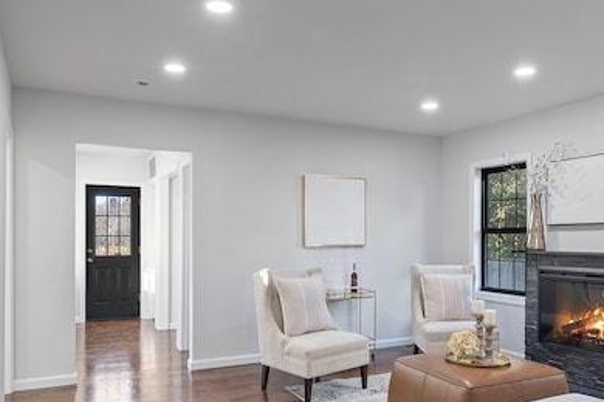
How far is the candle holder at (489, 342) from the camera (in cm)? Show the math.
Opposite edges: (490, 325), (490, 360)
True span ≈ 23.5 cm
Span in pixels = 360 − 325 = 35 px
Focal length ≈ 560 px
Distance from the camera = focal length × true span ÷ span in pixels = 560 × 23.5 ÷ 35 = 376.0 cm
